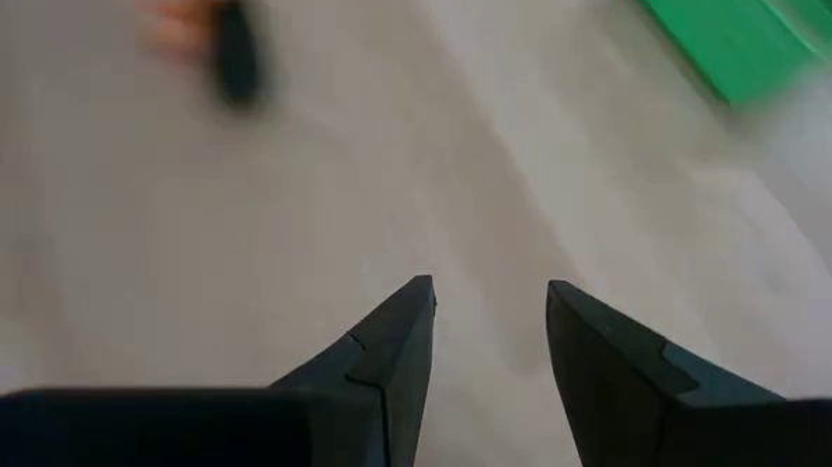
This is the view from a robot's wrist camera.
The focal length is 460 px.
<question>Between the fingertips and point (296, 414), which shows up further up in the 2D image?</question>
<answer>the fingertips</answer>
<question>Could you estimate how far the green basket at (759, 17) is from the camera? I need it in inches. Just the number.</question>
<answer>9.4</answer>
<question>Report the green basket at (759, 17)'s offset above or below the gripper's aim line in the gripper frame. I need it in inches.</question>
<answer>2.8 up</answer>
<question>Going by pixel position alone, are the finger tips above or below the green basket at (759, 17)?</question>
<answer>below</answer>
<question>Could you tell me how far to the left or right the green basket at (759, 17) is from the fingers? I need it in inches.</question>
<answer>6.0 right</answer>
